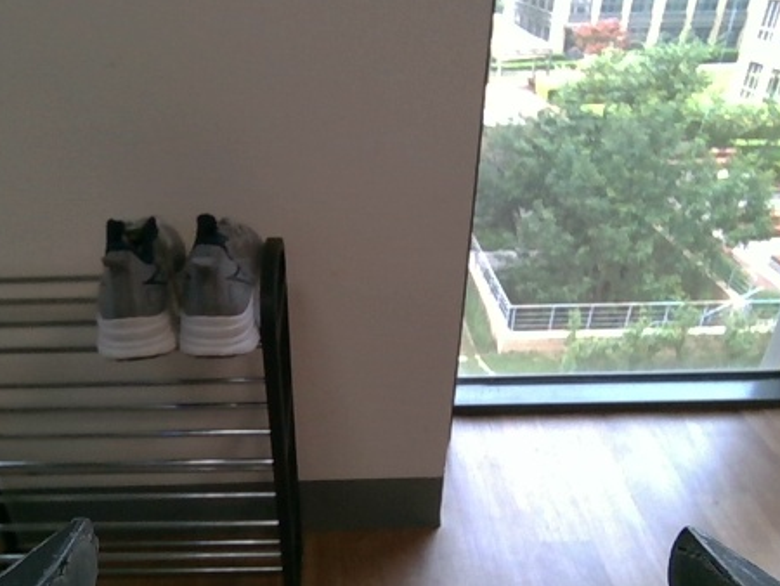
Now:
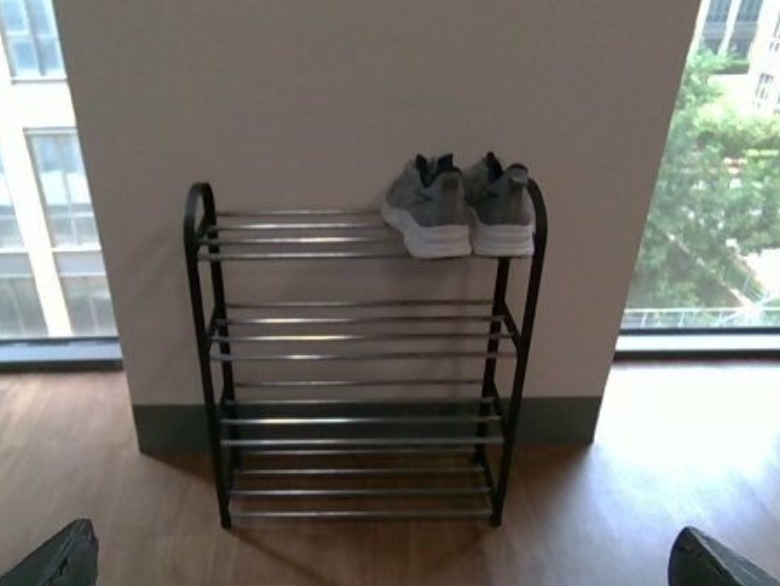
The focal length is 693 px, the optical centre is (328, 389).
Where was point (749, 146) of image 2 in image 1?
[737, 136]
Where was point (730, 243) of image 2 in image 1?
[716, 235]
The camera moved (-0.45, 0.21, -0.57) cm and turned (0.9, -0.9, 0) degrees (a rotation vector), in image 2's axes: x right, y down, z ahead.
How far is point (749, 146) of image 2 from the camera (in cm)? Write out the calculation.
Same point in image 1: (737, 136)
Lens distortion: small
Corrected for the turn = (737, 136) rotated by (-0.9, 0.9, 0) degrees = (749, 146)
Disparity in x = 749 - 749 = 0 px, too small to triangulate
Depth ≈ 145.8 cm
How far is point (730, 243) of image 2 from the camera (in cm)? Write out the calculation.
Same point in image 1: (716, 235)
Lens distortion: small
Corrected for the turn = (716, 235) rotated by (-0.9, 0.9, 0) degrees = (729, 245)
Disparity in y = 245 - 243 = 2 px, too small to triangulate
Depth ≈ 156.8 cm
